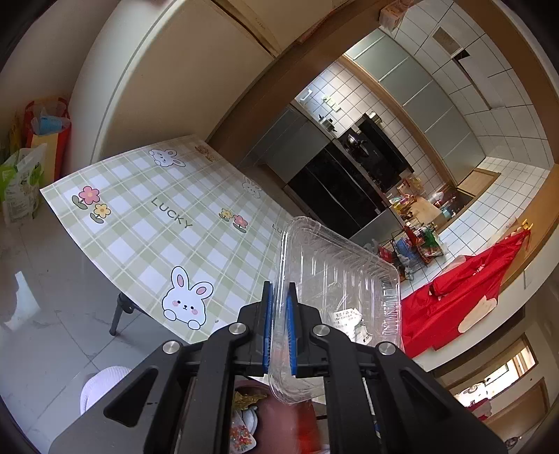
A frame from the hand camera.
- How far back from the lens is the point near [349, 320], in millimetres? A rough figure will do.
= 159
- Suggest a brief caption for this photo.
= Gripper view of a home kitchen
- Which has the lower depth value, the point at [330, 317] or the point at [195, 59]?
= point at [330, 317]
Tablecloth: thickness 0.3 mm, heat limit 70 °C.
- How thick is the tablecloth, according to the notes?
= 0.3 mm
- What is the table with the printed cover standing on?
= The table is standing on a shiny tiled floor.
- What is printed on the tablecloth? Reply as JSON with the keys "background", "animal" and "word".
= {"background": "checked", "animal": "rabbit", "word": "LUCKY"}
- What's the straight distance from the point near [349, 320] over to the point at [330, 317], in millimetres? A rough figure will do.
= 18
